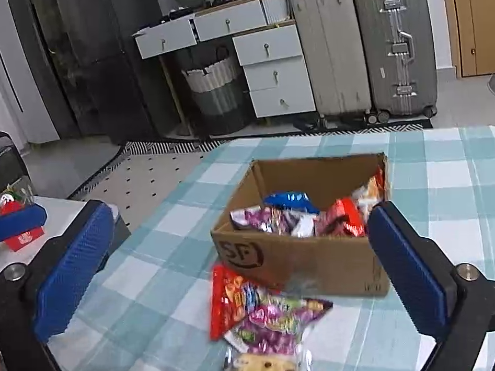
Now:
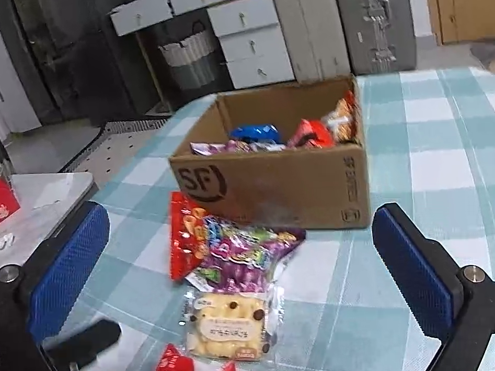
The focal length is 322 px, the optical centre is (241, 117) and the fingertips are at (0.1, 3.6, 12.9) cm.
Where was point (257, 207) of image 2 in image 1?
[290, 277]
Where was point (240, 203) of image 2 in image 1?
[275, 273]
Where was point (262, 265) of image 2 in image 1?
[293, 330]
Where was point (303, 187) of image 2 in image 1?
[332, 264]
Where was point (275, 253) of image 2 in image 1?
[305, 319]
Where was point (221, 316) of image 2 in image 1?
out of view
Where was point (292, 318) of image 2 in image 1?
out of view
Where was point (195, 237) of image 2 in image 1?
[234, 303]
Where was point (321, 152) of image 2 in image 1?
[352, 241]
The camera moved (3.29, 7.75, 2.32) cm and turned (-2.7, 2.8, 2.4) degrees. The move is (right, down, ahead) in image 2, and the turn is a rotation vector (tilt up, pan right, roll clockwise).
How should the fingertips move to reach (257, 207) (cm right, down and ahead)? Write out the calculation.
Same point in image 1: (290, 277)
Lens distortion: too large to triangulate
Estimated depth ≈ 35.5 cm
Right of the camera ≈ 1.8 cm
Down from the camera ≈ 10.2 cm
From the fingertips = (right, down, depth) − fingertips = (1.8, 10.2, 35.5) − (0.1, 3.6, 12.9) = (1.7, 6.6, 22.6) cm
Between the fingers? no
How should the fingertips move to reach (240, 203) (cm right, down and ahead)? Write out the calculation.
Same point in image 1: (275, 273)
Lens distortion: too large to triangulate
Estimated depth ≈ 36.0 cm
Right of the camera ≈ -0.1 cm
Down from the camera ≈ 9.8 cm
From the fingertips = (right, down, depth) − fingertips = (-0.1, 9.8, 36.0) − (0.1, 3.6, 12.9) = (-0.2, 6.2, 23.1) cm
Between the fingers? no
